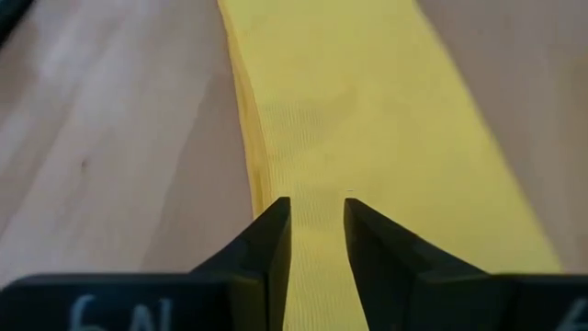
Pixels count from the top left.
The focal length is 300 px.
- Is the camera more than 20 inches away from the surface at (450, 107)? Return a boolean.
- false
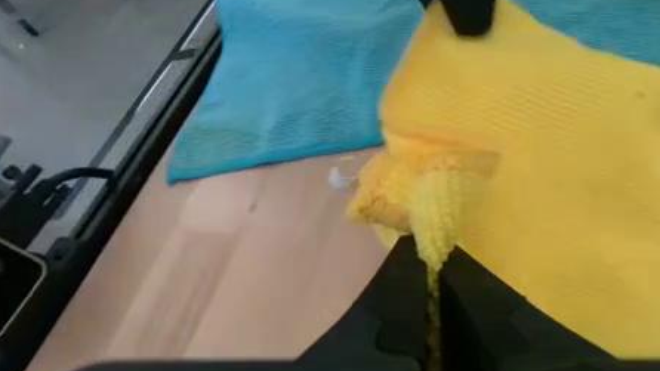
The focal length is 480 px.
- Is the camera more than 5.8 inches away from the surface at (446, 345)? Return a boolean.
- false
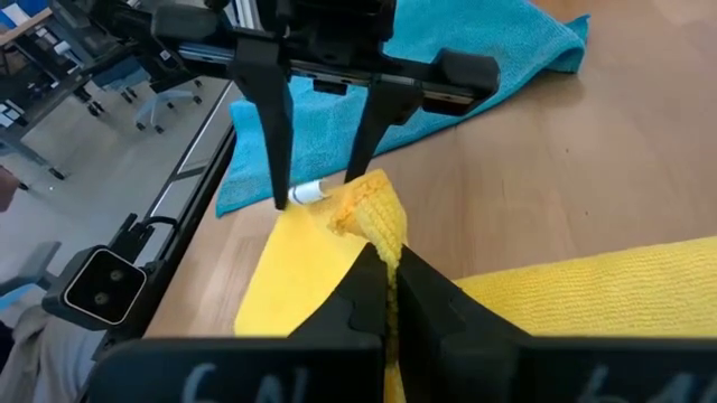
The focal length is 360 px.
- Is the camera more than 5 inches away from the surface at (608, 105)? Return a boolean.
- true
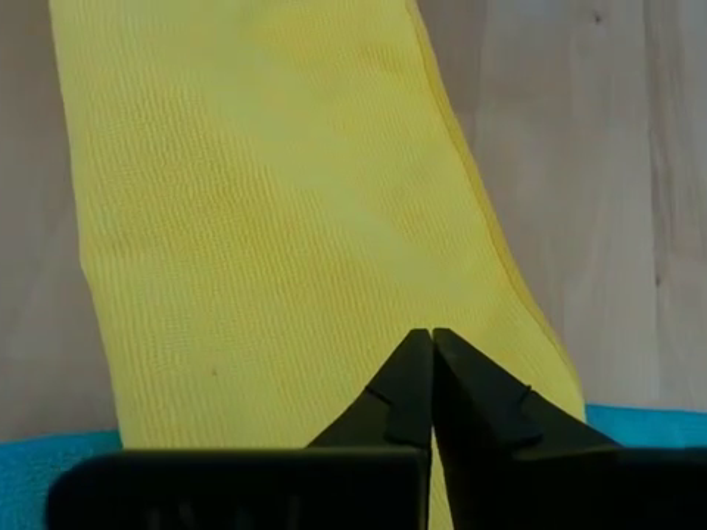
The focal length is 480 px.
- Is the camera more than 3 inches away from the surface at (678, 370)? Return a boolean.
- true
